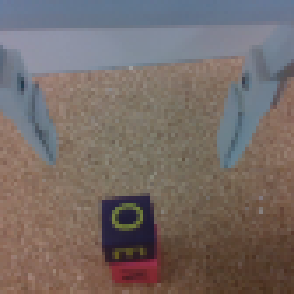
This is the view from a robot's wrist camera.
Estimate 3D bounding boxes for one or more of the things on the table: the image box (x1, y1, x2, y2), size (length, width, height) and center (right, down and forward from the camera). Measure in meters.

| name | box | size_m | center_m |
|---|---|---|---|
| red letter block | [108, 256, 158, 284] | [0.033, 0.006, 0.036] | [-0.010, 0.092, 0.268] |

